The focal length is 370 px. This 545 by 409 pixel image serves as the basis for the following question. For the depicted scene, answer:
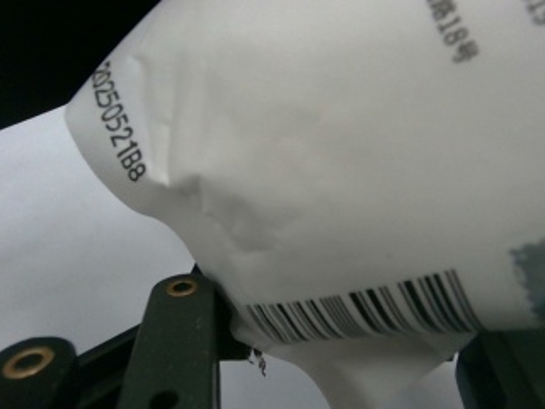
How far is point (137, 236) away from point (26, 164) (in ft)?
0.461

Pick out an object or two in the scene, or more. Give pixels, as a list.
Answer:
- white bag [372,154]

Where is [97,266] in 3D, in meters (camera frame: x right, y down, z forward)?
(-0.093, 0.033, 0.200)

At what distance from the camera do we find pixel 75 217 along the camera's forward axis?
232 millimetres

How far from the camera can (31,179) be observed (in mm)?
271

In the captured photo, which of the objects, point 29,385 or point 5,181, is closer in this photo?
point 29,385

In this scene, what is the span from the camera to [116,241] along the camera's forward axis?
21.2 cm

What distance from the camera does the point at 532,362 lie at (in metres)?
0.056

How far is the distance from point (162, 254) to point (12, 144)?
0.681 feet

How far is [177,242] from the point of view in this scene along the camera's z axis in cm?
20.6

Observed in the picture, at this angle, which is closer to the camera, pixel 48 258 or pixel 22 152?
pixel 48 258

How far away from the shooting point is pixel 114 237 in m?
0.215

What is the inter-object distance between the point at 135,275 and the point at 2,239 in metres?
0.097

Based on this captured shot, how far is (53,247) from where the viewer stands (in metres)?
0.215

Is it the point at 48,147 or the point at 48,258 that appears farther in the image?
the point at 48,147

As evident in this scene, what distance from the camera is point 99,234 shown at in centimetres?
21.8

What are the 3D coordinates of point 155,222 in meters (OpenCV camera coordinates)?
(-0.068, 0.011, 0.220)
